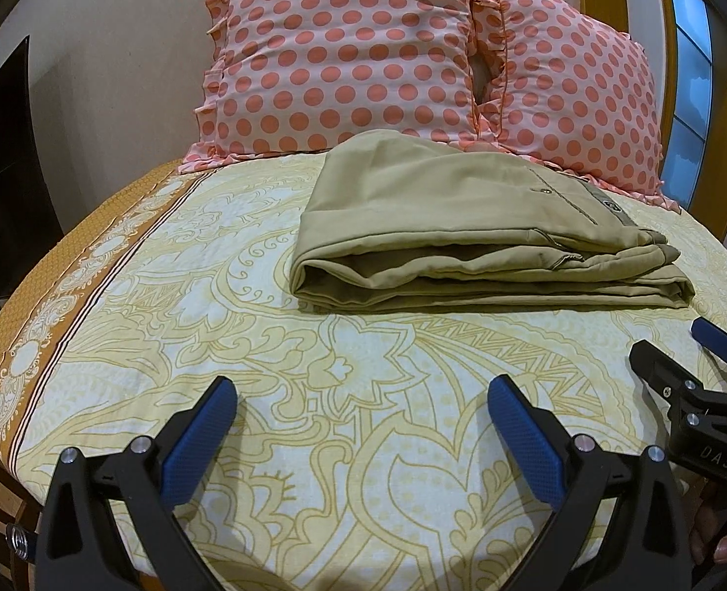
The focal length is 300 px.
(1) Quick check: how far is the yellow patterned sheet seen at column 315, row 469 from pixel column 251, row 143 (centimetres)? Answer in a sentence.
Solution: The Euclidean distance from the yellow patterned sheet seen at column 315, row 469 to pixel column 251, row 143 measures 45.3 centimetres.
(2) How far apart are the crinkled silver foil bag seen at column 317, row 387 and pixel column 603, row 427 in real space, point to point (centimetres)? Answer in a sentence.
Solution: I can't find the crinkled silver foil bag in this picture.
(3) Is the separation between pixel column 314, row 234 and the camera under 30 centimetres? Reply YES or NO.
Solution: YES
